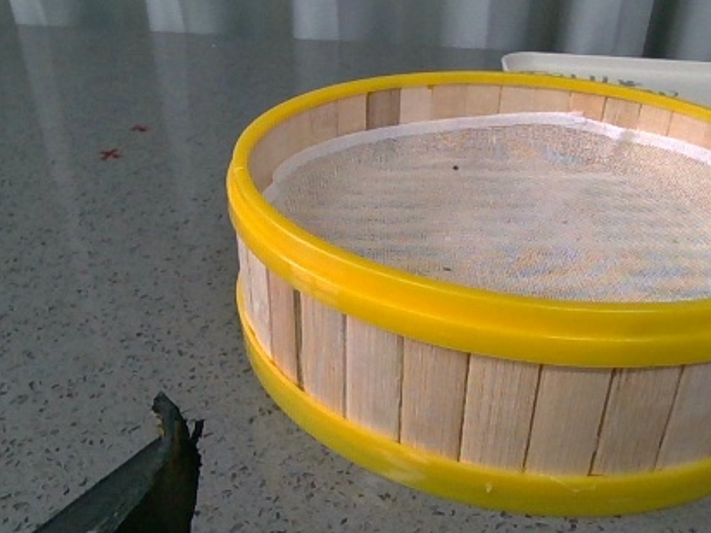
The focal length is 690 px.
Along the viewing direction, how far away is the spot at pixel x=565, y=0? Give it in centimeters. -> 71 cm.
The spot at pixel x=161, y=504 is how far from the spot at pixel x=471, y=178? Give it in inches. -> 10 in.
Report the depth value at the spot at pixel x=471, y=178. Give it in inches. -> 13 in.
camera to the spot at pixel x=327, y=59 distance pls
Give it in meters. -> 0.66 m.
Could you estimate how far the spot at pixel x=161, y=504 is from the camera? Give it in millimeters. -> 87 mm.
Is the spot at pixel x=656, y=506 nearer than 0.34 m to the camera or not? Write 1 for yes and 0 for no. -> 1
